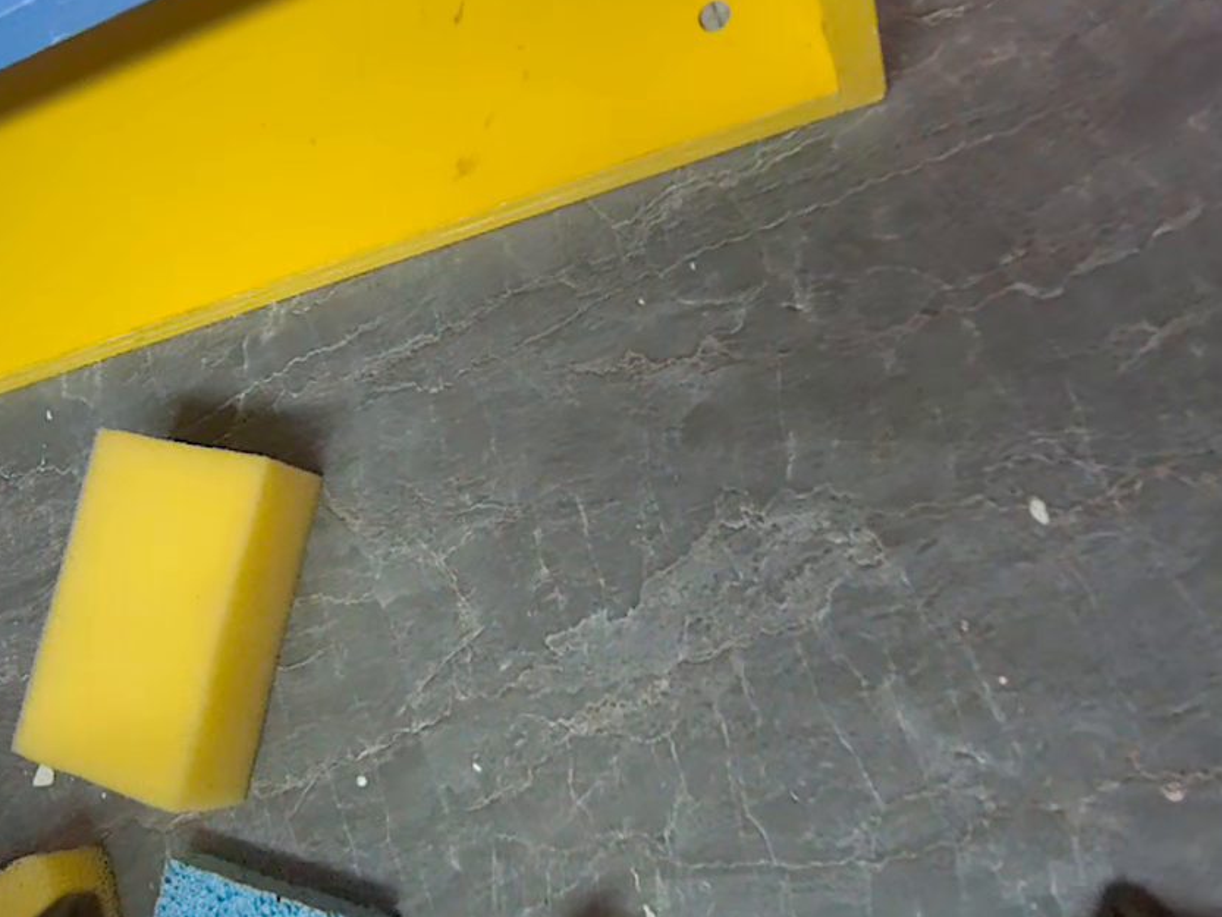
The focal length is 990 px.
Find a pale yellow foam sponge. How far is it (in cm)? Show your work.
Location: (145, 706)
Opposite edges: (55, 590), (276, 650)
Size in the image = sqrt((276 - 55)^2 + (650 - 590)^2) = 229 px
Real size ≈ 7.4 cm
Depth = focal length * real size / size in the image = 990 * 7.4 / 229 = 32.0 cm
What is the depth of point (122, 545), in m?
0.31
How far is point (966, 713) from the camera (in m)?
0.24
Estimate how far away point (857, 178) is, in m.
0.28
